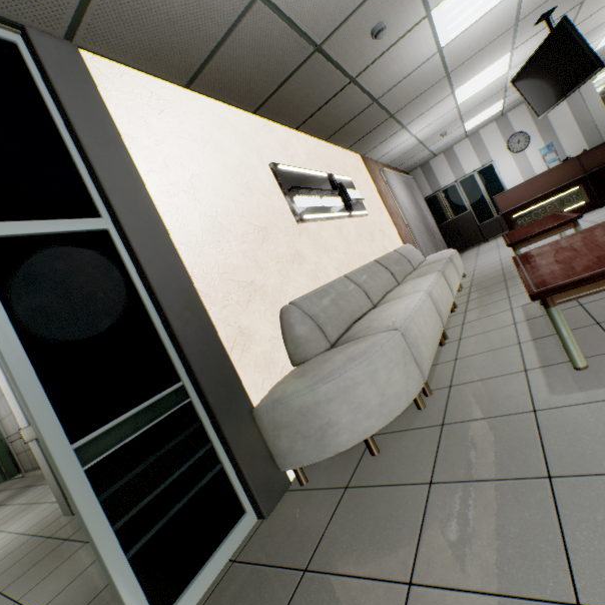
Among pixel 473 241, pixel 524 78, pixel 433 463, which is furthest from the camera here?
pixel 473 241

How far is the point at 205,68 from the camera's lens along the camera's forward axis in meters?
2.79

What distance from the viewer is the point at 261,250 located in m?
2.93

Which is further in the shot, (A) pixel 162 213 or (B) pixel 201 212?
(B) pixel 201 212

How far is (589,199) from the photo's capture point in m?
6.68

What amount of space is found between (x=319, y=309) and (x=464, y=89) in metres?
6.06

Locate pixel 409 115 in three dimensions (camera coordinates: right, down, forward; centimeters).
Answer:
(204, -359, 608)

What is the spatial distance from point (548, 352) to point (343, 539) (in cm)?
186

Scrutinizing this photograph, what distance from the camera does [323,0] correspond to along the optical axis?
2.68 metres

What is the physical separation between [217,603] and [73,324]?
1502mm

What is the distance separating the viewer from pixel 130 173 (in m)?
2.08

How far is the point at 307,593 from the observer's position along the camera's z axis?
1.35 meters

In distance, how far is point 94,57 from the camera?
2.23 metres

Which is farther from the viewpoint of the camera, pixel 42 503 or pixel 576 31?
pixel 42 503

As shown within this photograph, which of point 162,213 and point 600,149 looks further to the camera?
point 600,149

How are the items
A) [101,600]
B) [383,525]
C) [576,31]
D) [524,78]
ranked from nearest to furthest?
[383,525], [101,600], [576,31], [524,78]

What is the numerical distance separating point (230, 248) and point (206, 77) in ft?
5.50

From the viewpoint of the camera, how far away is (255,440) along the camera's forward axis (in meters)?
2.09

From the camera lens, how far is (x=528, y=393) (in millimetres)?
1929

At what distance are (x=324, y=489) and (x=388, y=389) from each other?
2.36 feet

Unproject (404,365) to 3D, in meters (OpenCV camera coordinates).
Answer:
(0.69, 0.42, 2.20)

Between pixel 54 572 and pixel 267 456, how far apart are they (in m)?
2.12

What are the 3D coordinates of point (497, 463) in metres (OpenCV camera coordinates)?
(0.92, 0.76, 1.53)
